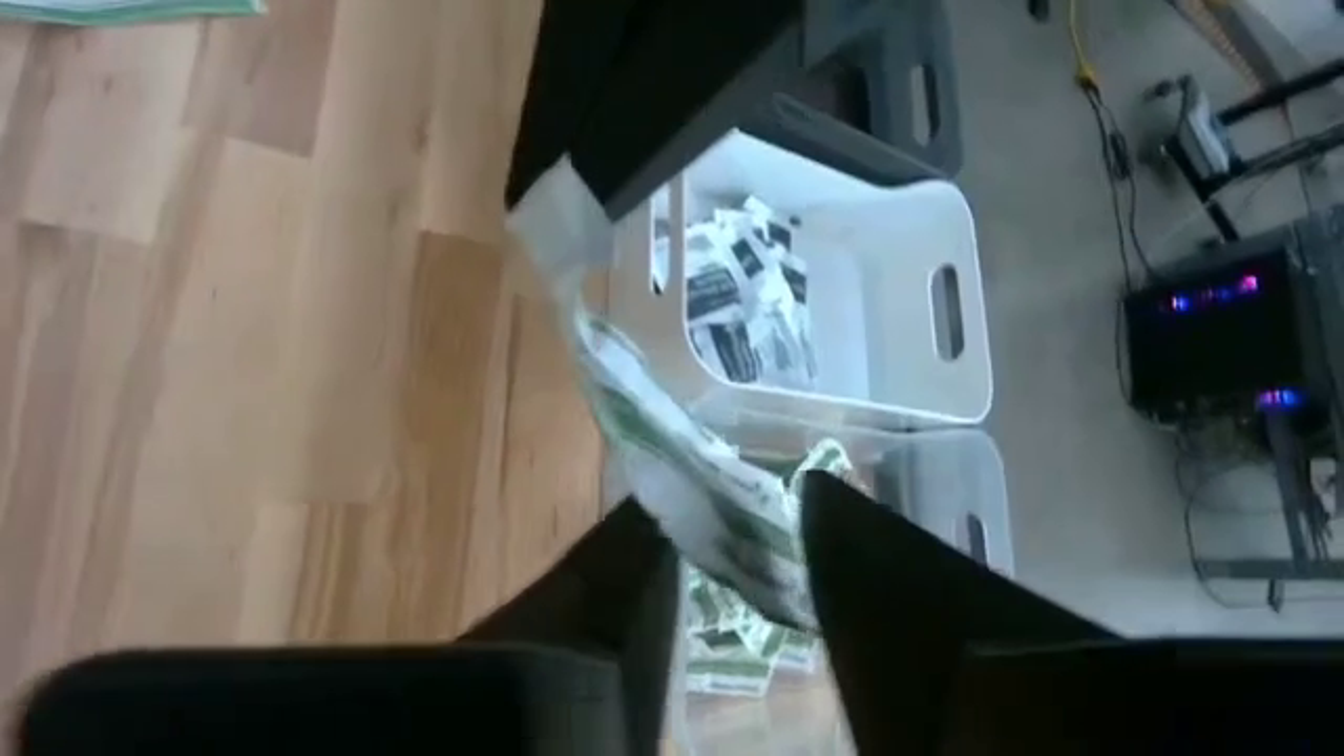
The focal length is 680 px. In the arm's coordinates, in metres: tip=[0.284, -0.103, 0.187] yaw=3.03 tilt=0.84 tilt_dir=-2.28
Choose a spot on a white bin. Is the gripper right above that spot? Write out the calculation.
White bin: at (843, 295)
Where the gripper would land: (451, 549)
Gap right in the picture ≈ 0.221 m
Gap up in the picture ≈ 0.160 m
Picture right, in the arm's axes = (cos(yaw), sin(yaw)) = (cos(3.03), sin(3.03)) = (-0.994, 0.111)
Picture up, in the arm's axes = (-sin(yaw), cos(yaw)) = (-0.111, -0.994)
Move = gap right · picture right + gap up · picture up = 0.221 · (-0.994, 0.111) + 0.160 · (-0.111, -0.994) = (-0.237, -0.135) m
New position = tip + move = (0.284, -0.103) + (-0.237, -0.135) = (0.047, -0.238) m
Length of the move = √((-0.237)² + (-0.135)²) = 0.273 m
Lined up (within 0.02 m)? 0.273 ≥ 0.02, so no
